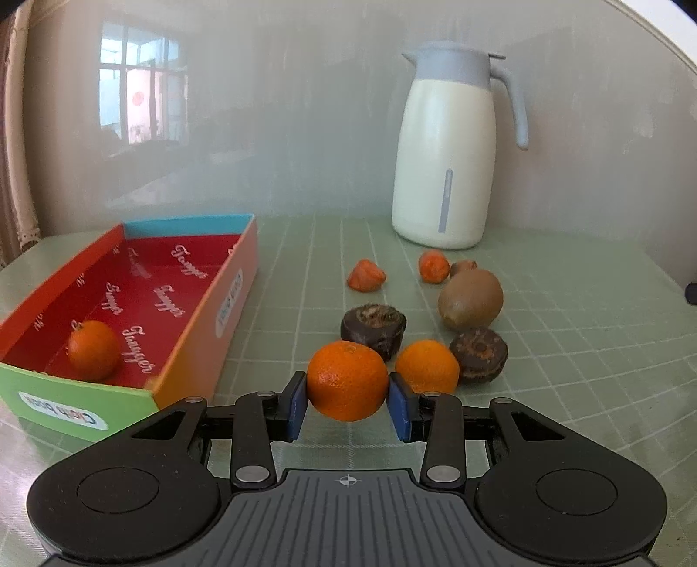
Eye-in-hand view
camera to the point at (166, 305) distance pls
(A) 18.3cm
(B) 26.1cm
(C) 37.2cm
(B) 26.1cm
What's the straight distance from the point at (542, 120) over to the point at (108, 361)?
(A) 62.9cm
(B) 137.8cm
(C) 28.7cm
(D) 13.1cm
(A) 62.9cm
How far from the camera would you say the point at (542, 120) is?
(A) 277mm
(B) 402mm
(B) 402mm
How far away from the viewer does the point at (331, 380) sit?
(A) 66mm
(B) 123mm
(B) 123mm
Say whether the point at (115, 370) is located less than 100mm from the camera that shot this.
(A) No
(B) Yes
(A) No
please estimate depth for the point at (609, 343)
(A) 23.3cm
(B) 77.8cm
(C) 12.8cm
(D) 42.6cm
(A) 23.3cm
